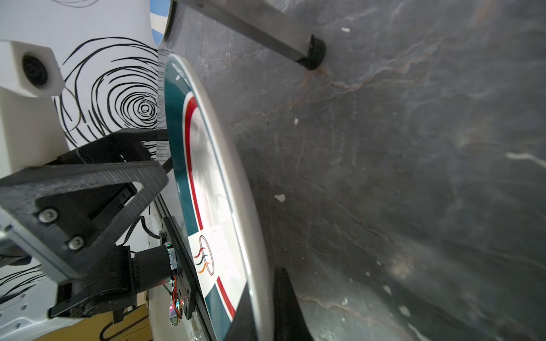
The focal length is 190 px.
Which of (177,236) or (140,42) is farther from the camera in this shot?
(140,42)

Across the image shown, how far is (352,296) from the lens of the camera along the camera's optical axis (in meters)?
0.104

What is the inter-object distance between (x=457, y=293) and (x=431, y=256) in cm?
1.3

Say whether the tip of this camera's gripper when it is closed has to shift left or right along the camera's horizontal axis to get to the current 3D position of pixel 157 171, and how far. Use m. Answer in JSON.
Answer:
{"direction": "left", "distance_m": 0.070}

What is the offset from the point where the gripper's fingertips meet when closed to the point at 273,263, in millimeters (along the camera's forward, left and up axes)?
(60, -7, -21)

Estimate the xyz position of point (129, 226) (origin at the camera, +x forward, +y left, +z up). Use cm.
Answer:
(12.6, 9.1, -3.5)

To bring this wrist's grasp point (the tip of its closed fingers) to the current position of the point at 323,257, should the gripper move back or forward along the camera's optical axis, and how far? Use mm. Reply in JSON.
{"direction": "forward", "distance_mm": 23}

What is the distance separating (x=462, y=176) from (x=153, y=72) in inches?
24.84

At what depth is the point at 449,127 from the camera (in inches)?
2.83

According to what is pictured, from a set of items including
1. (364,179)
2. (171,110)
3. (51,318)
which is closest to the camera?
(364,179)

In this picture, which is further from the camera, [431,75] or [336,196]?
[336,196]

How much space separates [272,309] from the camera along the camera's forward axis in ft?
0.203

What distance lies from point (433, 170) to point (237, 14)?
9.9 centimetres

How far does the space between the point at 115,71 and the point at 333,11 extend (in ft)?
1.855

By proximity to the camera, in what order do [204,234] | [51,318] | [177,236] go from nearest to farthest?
[204,234], [51,318], [177,236]

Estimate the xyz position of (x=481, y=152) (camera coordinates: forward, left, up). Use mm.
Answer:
(66, -75, 6)

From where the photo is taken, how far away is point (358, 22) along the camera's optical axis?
0.096 m

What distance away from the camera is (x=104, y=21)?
43.1 cm

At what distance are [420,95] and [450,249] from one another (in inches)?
2.29

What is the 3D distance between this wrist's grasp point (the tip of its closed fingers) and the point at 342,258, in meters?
0.046

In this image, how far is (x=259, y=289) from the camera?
60 mm

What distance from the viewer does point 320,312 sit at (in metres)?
0.121

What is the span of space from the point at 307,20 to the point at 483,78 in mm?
94

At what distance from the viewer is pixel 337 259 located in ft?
0.360

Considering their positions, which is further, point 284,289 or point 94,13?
point 94,13

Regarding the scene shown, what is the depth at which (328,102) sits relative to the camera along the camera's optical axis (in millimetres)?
111

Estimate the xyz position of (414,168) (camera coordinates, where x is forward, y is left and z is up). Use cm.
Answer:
(8.1, -6.3, 0.1)
